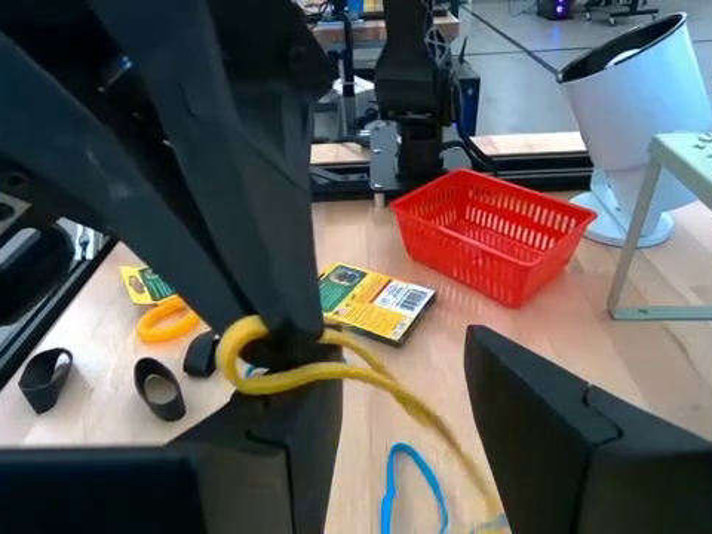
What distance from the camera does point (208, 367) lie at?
36.0cm

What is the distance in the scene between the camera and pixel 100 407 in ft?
1.13

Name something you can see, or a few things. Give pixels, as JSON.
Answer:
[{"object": "yellow rubber band", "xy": [315, 368]}]

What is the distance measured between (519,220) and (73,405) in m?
0.41

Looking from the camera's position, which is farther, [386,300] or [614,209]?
[614,209]

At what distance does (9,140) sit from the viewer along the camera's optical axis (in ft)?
0.30

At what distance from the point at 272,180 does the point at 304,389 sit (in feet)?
0.13

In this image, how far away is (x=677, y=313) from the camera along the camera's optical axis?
1.253 ft

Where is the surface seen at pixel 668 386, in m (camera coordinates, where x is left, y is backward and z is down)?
(-0.215, -0.325, 0.082)

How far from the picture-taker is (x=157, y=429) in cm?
32.5

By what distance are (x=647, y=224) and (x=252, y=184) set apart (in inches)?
17.95

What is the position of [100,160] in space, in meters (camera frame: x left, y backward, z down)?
(0.047, -0.089, -0.020)

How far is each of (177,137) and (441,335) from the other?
0.32 metres

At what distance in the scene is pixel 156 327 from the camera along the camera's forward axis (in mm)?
410

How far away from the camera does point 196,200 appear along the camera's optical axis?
87mm

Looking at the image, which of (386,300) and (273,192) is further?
(386,300)

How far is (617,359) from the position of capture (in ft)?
1.14

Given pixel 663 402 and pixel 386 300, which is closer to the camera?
pixel 663 402
